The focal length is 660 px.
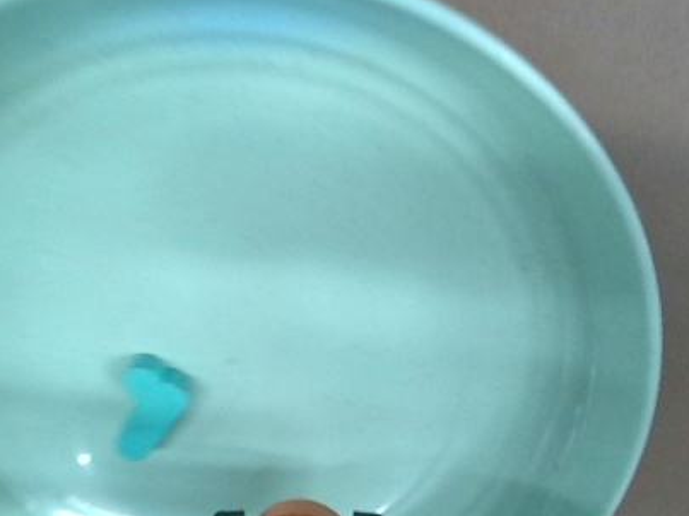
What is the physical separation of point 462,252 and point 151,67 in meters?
0.079

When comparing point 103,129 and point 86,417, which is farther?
point 86,417

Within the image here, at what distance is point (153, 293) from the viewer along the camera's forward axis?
15.4 cm

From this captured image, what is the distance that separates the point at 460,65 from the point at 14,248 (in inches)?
4.03

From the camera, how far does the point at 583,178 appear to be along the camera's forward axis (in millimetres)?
139

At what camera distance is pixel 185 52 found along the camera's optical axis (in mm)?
134

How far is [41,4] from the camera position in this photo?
4.68 inches

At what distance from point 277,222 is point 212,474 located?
72mm

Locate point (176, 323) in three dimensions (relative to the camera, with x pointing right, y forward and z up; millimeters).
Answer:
(-40, 158, -16)

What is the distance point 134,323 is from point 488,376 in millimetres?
90

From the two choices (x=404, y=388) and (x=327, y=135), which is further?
(x=404, y=388)

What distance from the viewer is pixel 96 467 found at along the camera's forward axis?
0.551 ft

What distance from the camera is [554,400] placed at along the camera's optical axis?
168 mm

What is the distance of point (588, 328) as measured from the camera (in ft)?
0.518

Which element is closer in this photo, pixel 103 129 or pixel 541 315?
pixel 103 129

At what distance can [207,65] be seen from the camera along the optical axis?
5.35 inches

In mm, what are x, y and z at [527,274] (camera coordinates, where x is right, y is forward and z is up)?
(44, 158, -4)

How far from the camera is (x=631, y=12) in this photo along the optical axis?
0.496 feet

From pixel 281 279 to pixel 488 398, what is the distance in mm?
64

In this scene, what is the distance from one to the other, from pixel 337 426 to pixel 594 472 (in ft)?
0.222

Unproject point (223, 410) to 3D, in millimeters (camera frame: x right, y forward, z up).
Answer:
(-31, 168, -40)
